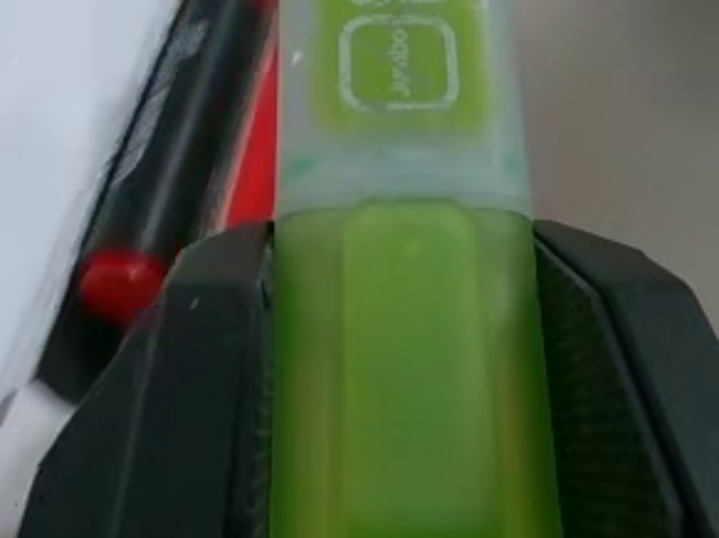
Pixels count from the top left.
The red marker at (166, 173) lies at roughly 19 cm from the camera.
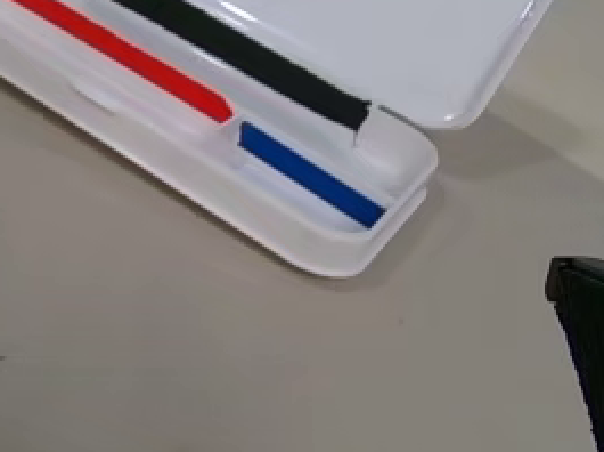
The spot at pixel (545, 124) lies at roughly 45 cm from the camera.
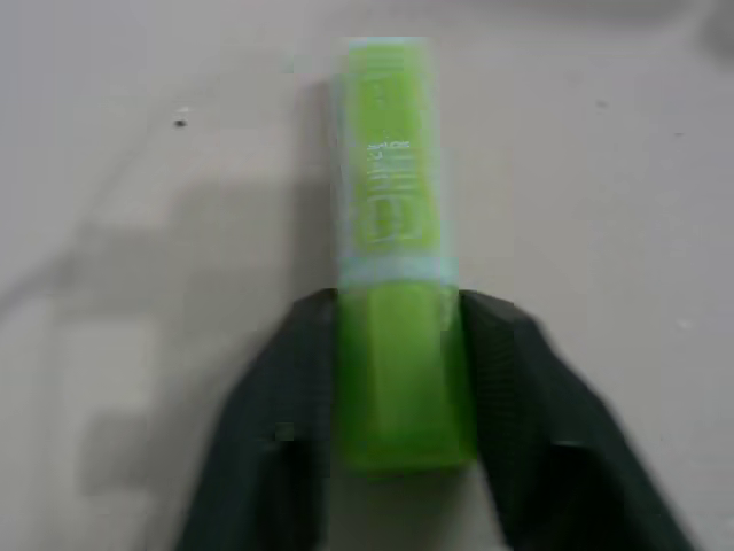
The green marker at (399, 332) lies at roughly 9 cm from the camera.
